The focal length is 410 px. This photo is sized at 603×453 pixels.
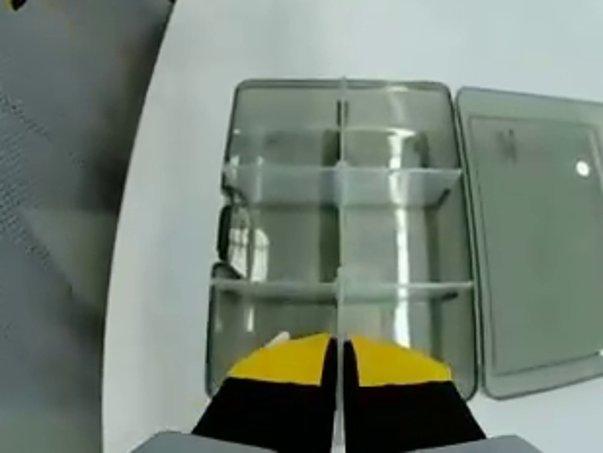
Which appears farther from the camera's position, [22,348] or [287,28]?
[287,28]

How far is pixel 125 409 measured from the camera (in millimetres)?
208

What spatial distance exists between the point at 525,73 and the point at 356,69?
0.13m

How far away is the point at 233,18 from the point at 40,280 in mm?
231

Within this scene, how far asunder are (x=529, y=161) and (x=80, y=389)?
296mm

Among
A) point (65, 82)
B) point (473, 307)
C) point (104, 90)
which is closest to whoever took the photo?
point (473, 307)

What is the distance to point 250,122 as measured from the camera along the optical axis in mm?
220

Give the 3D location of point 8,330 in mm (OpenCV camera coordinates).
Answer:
(-166, 67, 187)

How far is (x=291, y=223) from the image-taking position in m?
0.23

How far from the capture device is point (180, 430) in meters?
0.20

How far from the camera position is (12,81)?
0.20m

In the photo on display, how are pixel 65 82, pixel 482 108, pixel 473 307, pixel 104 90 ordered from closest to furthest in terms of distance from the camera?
pixel 473 307
pixel 482 108
pixel 65 82
pixel 104 90

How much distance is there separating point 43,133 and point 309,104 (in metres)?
0.17

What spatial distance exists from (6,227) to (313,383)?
0.681 feet

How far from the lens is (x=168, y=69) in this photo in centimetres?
27.3

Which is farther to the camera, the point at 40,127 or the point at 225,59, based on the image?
the point at 225,59

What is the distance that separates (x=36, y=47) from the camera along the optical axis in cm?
20.5

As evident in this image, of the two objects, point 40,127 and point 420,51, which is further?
point 420,51

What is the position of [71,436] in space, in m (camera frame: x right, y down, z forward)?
(-0.138, 0.131, 0.197)

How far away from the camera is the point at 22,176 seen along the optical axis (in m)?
0.21

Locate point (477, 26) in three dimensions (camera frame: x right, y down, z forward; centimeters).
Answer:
(13.4, -14.9, 26.7)

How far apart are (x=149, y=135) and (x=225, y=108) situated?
5.5 cm

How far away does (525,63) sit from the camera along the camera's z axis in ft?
0.83
